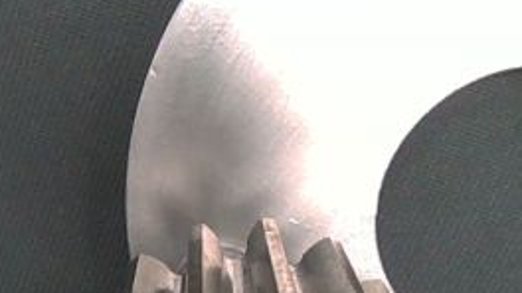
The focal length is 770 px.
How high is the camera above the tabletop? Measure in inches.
The lens's height over the tabletop is 5.3 inches.
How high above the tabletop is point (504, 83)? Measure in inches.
Point (504, 83) is 0.0 inches above the tabletop.
